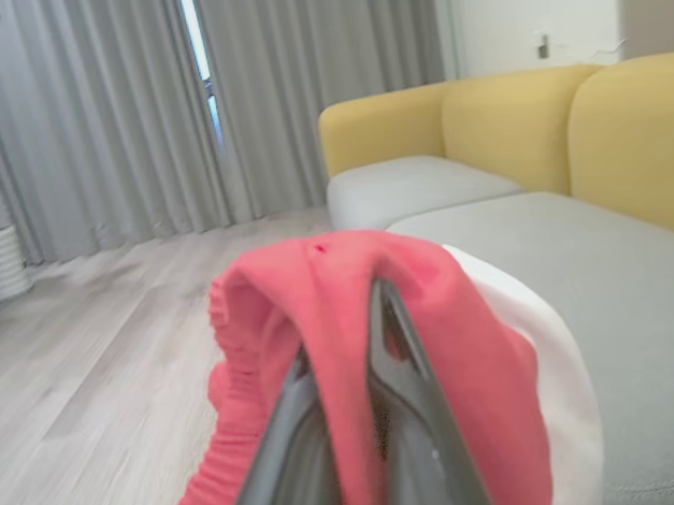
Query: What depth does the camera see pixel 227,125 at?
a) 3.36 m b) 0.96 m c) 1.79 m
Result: a
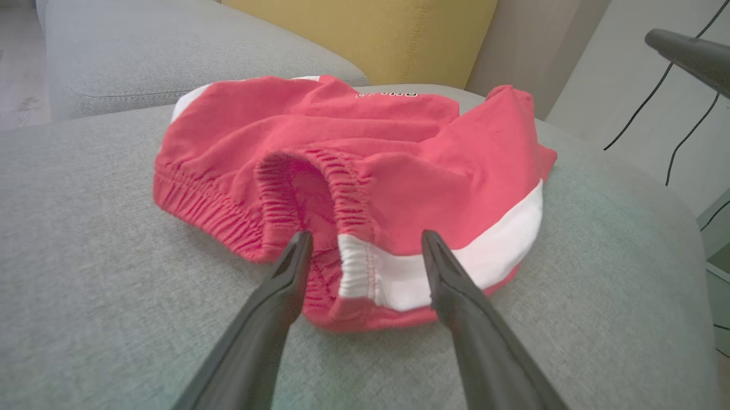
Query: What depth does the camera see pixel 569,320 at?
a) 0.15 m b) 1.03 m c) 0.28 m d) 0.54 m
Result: a
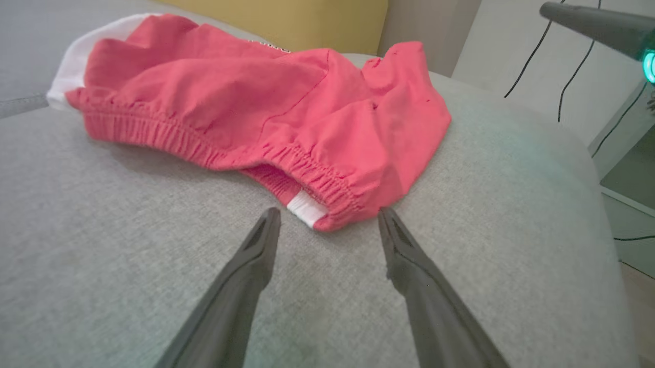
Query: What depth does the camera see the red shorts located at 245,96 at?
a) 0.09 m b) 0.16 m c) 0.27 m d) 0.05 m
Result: b
